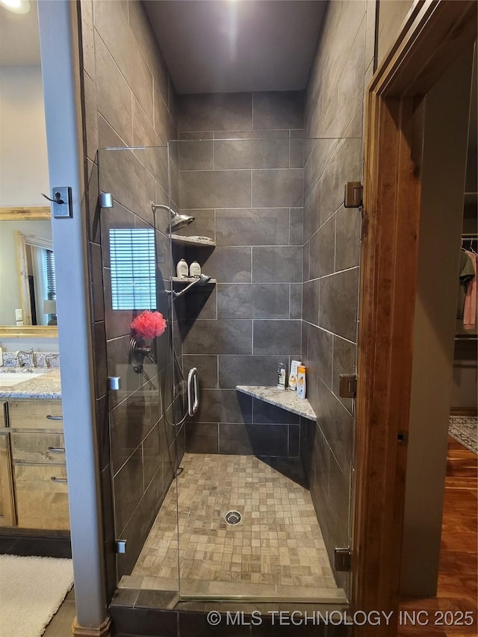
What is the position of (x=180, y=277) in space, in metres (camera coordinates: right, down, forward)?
(-0.46, -0.32, 2.10)

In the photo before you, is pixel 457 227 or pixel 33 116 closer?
pixel 457 227

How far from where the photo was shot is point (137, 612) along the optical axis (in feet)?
3.88

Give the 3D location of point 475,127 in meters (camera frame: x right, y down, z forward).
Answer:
(1.84, -1.49, 2.10)

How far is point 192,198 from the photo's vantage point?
233cm

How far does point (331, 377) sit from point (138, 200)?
144 centimetres

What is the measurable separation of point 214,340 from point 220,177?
4.63 feet

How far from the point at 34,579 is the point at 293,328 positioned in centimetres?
225

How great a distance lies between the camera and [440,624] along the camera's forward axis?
125cm

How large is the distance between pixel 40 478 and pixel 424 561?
2.15 meters

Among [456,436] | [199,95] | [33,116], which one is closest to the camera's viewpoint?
[33,116]

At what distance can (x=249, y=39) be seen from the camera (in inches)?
70.4

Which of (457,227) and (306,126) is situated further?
(306,126)

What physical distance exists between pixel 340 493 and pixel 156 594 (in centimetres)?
96

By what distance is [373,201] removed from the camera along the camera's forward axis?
0.95 meters

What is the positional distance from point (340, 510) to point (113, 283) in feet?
4.93

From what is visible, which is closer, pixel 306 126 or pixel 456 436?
pixel 306 126

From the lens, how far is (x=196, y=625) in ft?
3.85

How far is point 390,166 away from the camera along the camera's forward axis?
36.8 inches

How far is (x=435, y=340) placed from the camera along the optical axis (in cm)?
126

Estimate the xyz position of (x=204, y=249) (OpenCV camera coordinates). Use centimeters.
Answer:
(-30, -60, 235)

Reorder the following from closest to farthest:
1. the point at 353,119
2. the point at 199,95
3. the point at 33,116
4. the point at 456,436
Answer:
1. the point at 353,119
2. the point at 33,116
3. the point at 199,95
4. the point at 456,436

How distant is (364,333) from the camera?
1.00 metres
